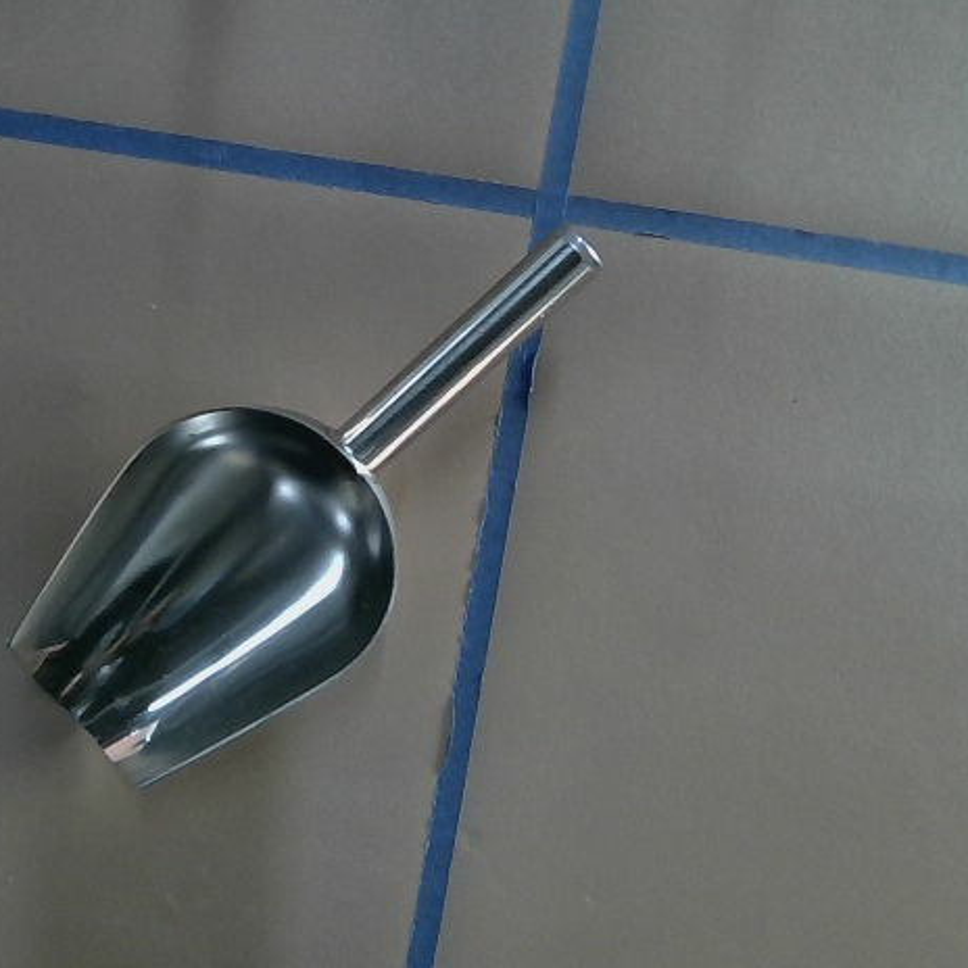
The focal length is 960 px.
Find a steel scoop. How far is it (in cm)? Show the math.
Pixel: (224, 581)
Edges: (80, 721), (570, 231)
Apparent span = √((570 - 80)² + (721 - 231)²) = 693 px
True span ≈ 23.2 cm
Depth = focal length × true span / apparent span = 960 × 23.2 / 693 = 32.1 cm
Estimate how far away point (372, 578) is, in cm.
30.8
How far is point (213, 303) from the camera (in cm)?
34.5
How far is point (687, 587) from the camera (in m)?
0.34
